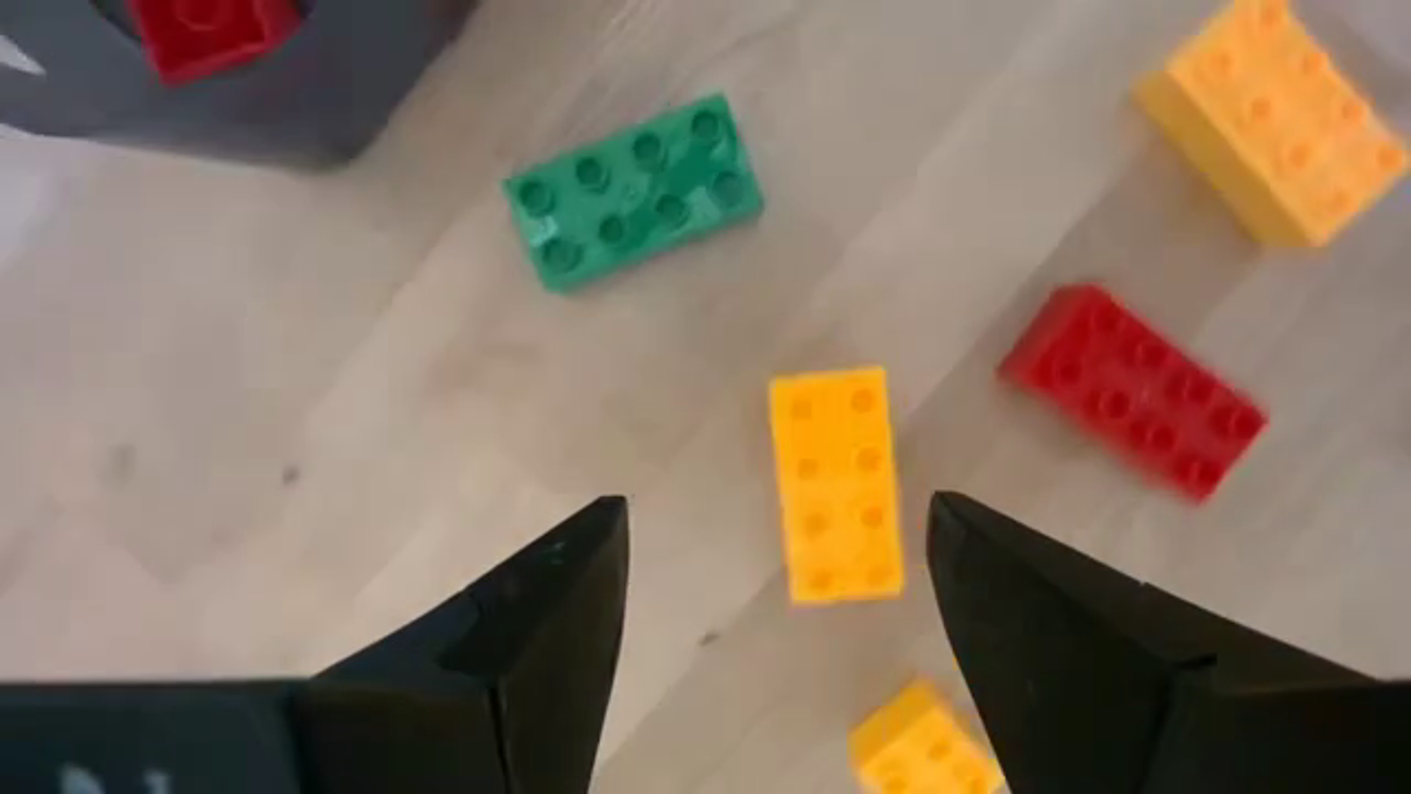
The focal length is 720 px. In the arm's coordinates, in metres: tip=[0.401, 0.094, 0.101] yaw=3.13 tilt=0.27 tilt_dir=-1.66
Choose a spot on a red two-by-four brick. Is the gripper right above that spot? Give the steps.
Red two-by-four brick: pixel (1132, 387)
Where the gripper would land: (739, 441)
Offset right in the image ≈ 0.105 m
Offset up in the image ≈ 0.017 m
Image right, in the arm's axes = (cos(yaw), sin(yaw)) = (cos(3.13), sin(3.13)) = (-1.000, 0.012)
Image up, in the arm's axes = (-sin(yaw), cos(yaw)) = (-0.012, -1.000)
Move = offset right * image right + offset up * image up = 0.105 * (-1.000, 0.012) + 0.017 * (-0.012, -1.000) = (-0.105, -0.016) m
New position = tip + move = (0.401, 0.094) + (-0.105, -0.016) = (0.296, 0.078) m
Length of the move = sqrt((-0.105)^2 + (-0.016)^2) = 0.106 m
Lined up (within 0.02 m)? 0.106 >= 0.02, so no
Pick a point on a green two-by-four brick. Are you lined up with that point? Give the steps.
Green two-by-four brick: pixel (633, 190)
Where the gripper would land: (739, 441)
Offset right in the image ≈ -0.029 m
Offset up in the image ≈ 0.069 m
Image right, in the arm's axes = (cos(yaw), sin(yaw)) = (cos(3.13), sin(3.13)) = (-1.000, 0.012)
Image up, in the arm's axes = (-sin(yaw), cos(yaw)) = (-0.012, -1.000)
Move = offset right * image right + offset up * image up = -0.029 * (-1.000, 0.012) + 0.069 * (-0.012, -1.000) = (0.028, -0.069) m
New position = tip + move = (0.401, 0.094) + (0.028, -0.069) = (0.429, 0.025) m
Length of the move = sqrt(0.028^2 + (-0.069)^2) = 0.074 m
Lined up (within 0.02 m)? 0.074 >= 0.02, so no
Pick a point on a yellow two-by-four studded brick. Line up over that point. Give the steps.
Yellow two-by-four studded brick: pixel (836, 484)
Where the gripper would land: (739, 441)
Offset right in the image ≈ 0.025 m
Offset up in the image ≈ -0.009 m
Image right, in the arm's axes = (cos(yaw), sin(yaw)) = (cos(3.13), sin(3.13)) = (-1.000, 0.012)
Image up, in the arm's axes = (-sin(yaw), cos(yaw)) = (-0.012, -1.000)
Move = offset right * image right + offset up * image up = 0.025 * (-1.000, 0.012) + (-0.009) * (-0.012, -1.000) = (-0.025, 0.009) m
New position = tip + move = (0.401, 0.094) + (-0.025, 0.009) = (0.376, 0.103) m
Length of the move = sqrt((-0.025)^2 + 0.009^2) = 0.027 m
Lined up to begin with (within 0.02 m)? 0.027 >= 0.02, so no
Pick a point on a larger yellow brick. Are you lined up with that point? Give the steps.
Larger yellow brick: pixel (1275, 115)
Where the gripper would land: (739, 441)
Offset right in the image ≈ 0.135 m
Offset up in the image ≈ 0.088 m
Image right, in the arm's axes = (cos(yaw), sin(yaw)) = (cos(3.13), sin(3.13)) = (-1.000, 0.012)
Image up, in the arm's axes = (-sin(yaw), cos(yaw)) = (-0.012, -1.000)
Move = offset right * image right + offset up * image up = 0.135 * (-1.000, 0.012) + 0.088 * (-0.012, -1.000) = (-0.136, -0.086) m
New position = tip + move = (0.401, 0.094) + (-0.136, -0.086) = (0.265, 0.008) m
Length of the move = sqrt((-0.136)^2 + (-0.086)^2) = 0.161 m
Lined up (within 0.02 m)? 0.161 >= 0.02, so no
